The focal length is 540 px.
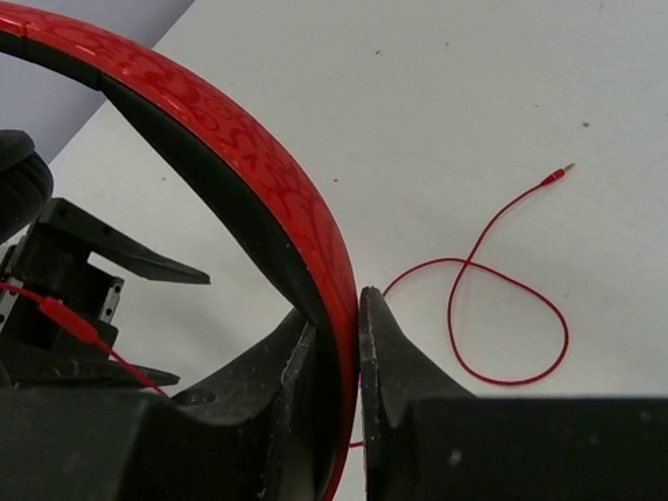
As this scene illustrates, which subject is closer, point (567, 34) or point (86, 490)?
point (86, 490)

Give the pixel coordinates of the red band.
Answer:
(346,337)

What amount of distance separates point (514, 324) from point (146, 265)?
305mm

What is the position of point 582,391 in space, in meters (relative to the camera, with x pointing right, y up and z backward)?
(0.195, -0.111, -0.409)

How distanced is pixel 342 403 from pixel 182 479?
0.076 m

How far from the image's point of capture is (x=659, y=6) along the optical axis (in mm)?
532

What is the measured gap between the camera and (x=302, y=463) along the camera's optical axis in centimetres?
9.4

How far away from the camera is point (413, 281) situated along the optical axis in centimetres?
51.4

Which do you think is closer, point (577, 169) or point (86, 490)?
point (86, 490)

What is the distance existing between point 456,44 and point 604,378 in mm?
418

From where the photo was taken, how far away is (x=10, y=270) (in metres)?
0.376

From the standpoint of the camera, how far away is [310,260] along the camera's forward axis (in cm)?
10.8

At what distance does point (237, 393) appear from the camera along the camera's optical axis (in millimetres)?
78

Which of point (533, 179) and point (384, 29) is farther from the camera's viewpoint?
point (384, 29)

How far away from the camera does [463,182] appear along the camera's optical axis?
539 mm

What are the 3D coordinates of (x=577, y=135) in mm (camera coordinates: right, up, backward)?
(239, 113, -507)

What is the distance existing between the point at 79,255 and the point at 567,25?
1.777 ft

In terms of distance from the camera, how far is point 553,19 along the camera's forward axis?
582 mm
